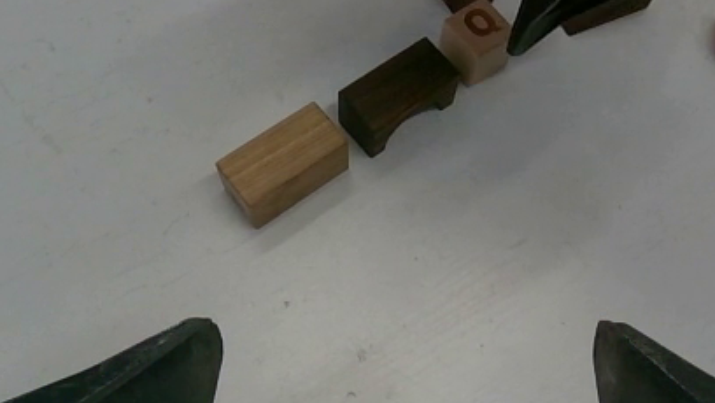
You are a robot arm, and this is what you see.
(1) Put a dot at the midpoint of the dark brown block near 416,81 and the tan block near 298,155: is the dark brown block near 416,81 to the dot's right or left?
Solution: Right
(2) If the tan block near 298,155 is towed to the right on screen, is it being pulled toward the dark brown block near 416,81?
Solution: Yes
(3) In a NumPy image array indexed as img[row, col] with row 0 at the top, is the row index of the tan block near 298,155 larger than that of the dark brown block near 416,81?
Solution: Yes
